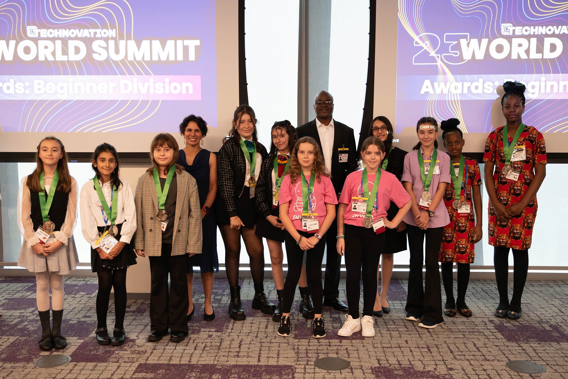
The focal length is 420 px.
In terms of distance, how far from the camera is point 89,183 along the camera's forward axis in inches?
110

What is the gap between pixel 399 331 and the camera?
3.02 metres

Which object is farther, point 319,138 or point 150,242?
point 319,138

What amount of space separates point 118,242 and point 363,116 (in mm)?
2363

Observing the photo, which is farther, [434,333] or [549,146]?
[549,146]

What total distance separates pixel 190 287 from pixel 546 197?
3605 mm

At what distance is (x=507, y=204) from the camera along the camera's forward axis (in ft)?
11.0

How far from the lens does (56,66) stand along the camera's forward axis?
3797mm

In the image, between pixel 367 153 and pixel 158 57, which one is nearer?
pixel 367 153

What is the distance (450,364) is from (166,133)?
7.56ft

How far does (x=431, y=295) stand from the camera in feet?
10.3

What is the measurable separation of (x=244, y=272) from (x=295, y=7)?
272 cm

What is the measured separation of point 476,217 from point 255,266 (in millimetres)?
1963

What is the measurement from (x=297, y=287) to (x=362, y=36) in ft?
8.12

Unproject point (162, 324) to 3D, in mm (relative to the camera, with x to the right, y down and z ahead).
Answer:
(-842, 938, 2914)

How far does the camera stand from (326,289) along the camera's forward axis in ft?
11.5

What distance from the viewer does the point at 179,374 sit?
2.41 meters

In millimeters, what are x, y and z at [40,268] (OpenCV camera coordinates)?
(-1589, 512, 2746)

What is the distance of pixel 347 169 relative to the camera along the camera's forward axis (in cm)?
347

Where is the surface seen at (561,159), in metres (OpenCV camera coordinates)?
(2.53, -0.28, 3.84)

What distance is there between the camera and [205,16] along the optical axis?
379cm
